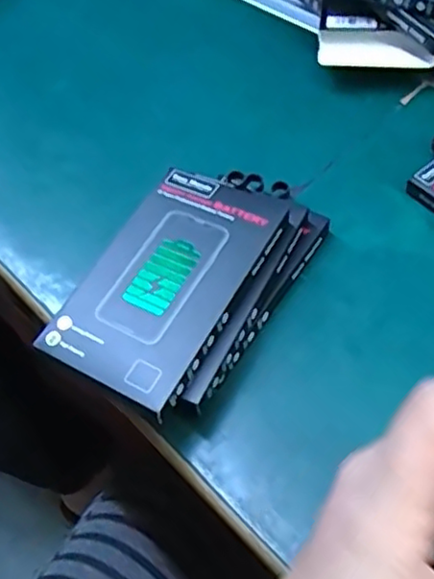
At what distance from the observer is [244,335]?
341 mm

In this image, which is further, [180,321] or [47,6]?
[47,6]

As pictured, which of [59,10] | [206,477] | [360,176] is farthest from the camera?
[59,10]

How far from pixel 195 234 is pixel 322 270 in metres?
0.08

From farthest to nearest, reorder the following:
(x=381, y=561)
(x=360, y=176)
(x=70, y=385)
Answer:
(x=70, y=385)
(x=360, y=176)
(x=381, y=561)

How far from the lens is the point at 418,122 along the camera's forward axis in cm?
43.5

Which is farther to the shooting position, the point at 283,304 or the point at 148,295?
the point at 283,304

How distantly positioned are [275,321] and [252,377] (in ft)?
0.11

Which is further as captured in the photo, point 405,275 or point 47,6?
point 47,6

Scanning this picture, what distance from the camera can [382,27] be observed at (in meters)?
0.45

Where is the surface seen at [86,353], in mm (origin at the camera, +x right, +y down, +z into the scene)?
(-64, 32, 317)

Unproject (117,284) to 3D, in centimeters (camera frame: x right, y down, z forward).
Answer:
(-5.2, -0.2, 33.7)

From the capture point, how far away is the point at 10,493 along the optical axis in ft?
3.51

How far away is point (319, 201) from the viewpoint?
40.5 centimetres

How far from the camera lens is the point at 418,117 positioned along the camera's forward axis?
438 mm

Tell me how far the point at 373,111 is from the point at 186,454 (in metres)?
0.27

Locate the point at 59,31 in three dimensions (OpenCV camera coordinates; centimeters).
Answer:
(-13.4, -21.9, 54.2)

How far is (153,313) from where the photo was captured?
1.073 feet

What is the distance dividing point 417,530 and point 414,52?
34.7 centimetres

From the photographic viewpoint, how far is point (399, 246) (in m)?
0.38

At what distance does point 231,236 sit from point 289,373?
0.08 metres

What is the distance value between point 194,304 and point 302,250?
0.269 feet

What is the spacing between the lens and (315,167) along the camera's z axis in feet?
1.39
